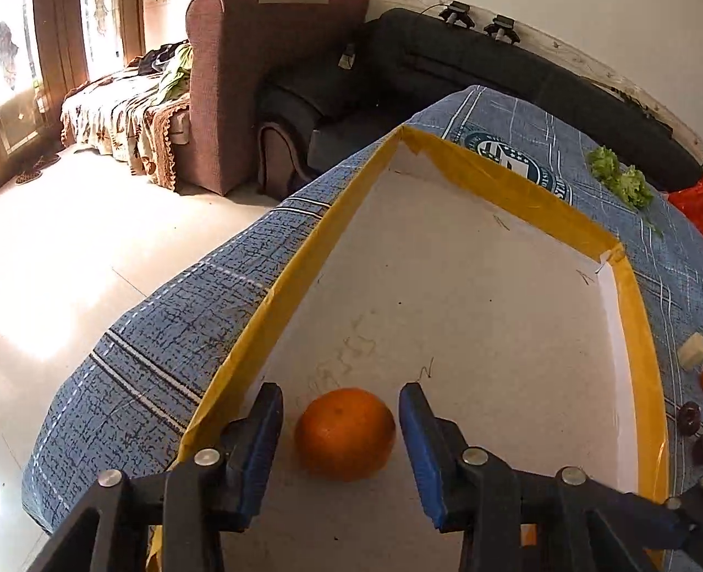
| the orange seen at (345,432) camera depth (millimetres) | 103 |
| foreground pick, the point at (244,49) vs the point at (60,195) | point at (244,49) |
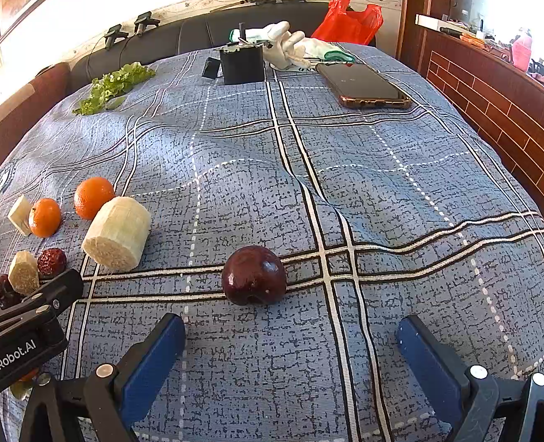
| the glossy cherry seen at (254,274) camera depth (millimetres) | 105 |
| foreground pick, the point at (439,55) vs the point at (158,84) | point at (158,84) |
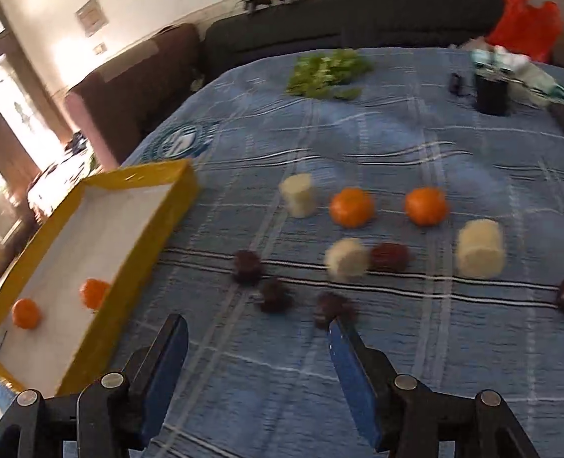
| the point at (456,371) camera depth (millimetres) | 156 |
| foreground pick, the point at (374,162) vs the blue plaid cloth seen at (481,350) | blue plaid cloth seen at (481,350) |
